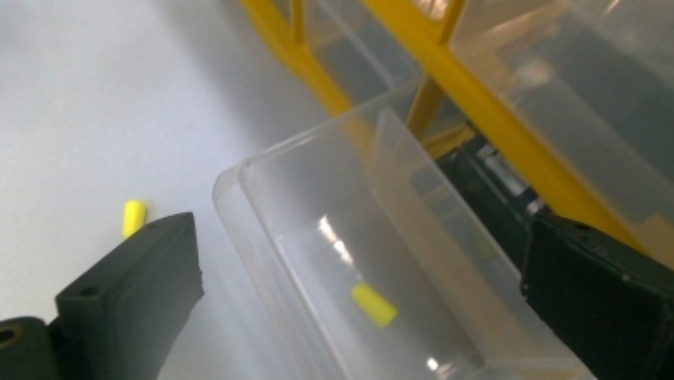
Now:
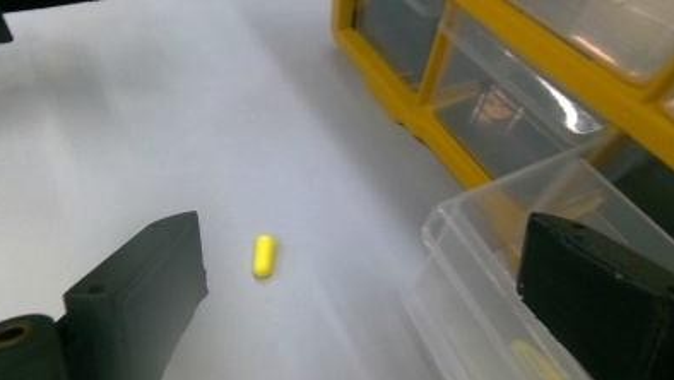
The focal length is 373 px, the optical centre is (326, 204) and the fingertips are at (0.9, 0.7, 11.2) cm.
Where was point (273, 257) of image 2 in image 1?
[142, 222]
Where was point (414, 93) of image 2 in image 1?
[290, 31]
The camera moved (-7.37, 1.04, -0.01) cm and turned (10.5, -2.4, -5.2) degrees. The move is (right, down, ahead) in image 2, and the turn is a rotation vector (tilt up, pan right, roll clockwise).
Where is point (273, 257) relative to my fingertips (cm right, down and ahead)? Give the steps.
Same point in image 1: (142, 222)
Lens distortion: small
With the camera's turn undone = (142, 222) rotated by (-10.5, 2.4, 5.2) degrees = (153, 274)
Disparity in x = 153 - 273 = -120 px
Pixels from centre = 153 - 326 = -173 px
Depth = (focal length · move right - pixels from centre · move ahead) / disparity = (373 · (-7.37) - (-173) · (-0.01)) / (-120) = (-2749.01 - 1.73) / (-120) = -2750.74 / (-120) = 22.9 cm
Right of the camera = (x - centre x) · depth / focal length = (273 - 326) · 22.9 / 373 = -3.3 cm
Down from the camera = (y - centre y) · depth / focal length = (257 - 204) · 22.9 / 373 = 3.3 cm
Offset = (right, down, depth) - fingertips = (-3.3, 3.3, 22.9) - (0.9, 0.7, 11.2) = (-4.2, 2.6, 11.7) cm
If I closed now, would that point be between the fingertips? no
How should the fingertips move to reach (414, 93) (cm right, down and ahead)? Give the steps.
Same point in image 1: (290, 31)
Lens distortion: small
With the camera's turn undone = (290, 31) rotated by (-10.5, 2.4, 5.2) degrees = (319, 107)
Disparity in x = 319 - 414 = -95 px
Pixels from centre = 319 - 326 = -7 px
Depth = (focal length · move right - pixels from centre · move ahead) / disparity = (373 · (-7.37) - (-7) · (-0.01)) / (-95) = (-2749.01 - 0.07) / (-95) = -2749.08 / (-95) = 28.9 cm
Right of the camera = (x - centre x) · depth / focal length = (414 - 326) · 28.9 / 373 = 6.8 cm
Down from the camera = (y - centre y) · depth / focal length = (93 - 204) · 28.9 / 373 = -8.6 cm
Offset = (right, down, depth) - fingertips = (6.8, -8.6, 28.9) - (0.9, 0.7, 11.2) = (5.9, -9.3, 17.7) cm
If I closed now, would that point be between the fingertips? no
